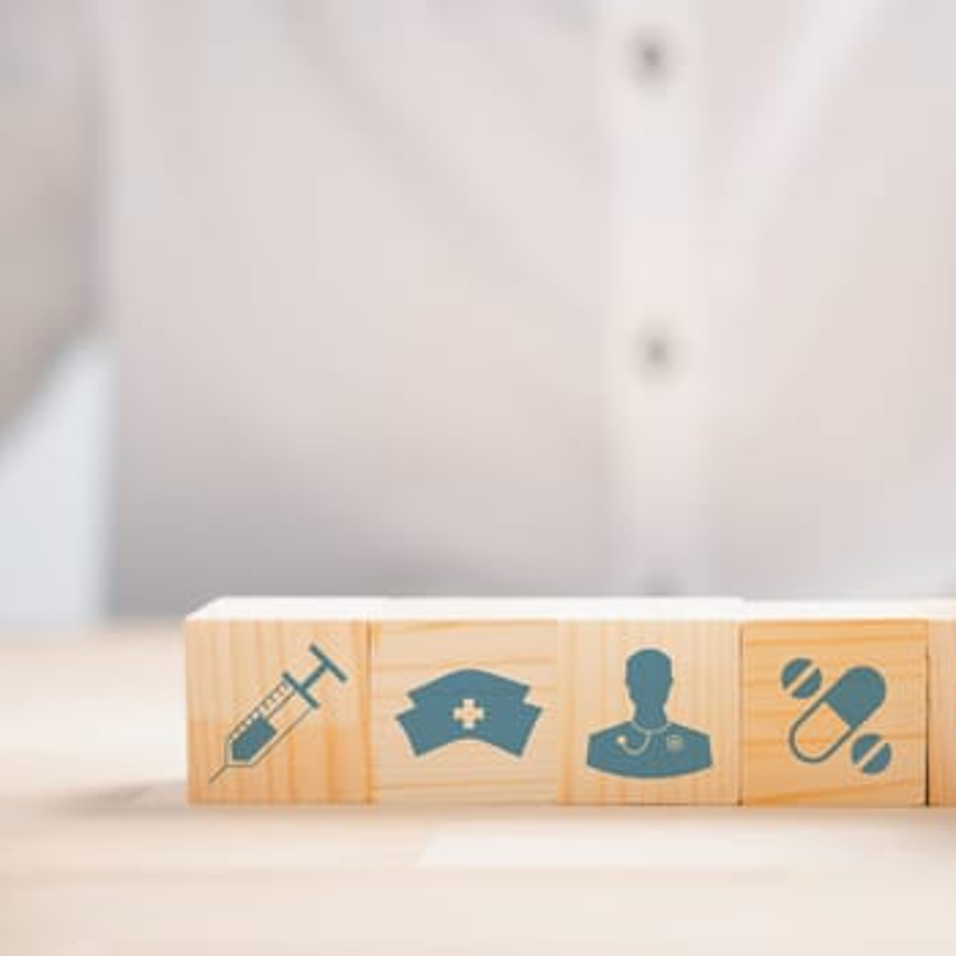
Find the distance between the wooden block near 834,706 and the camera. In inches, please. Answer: Close to 19.1 inches.
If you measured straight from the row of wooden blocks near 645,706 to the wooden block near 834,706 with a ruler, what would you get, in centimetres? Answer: Close to 3.5 centimetres.
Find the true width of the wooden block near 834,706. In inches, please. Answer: Approximately 1.4 inches.
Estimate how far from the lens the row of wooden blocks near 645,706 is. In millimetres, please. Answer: 486 millimetres from the camera.
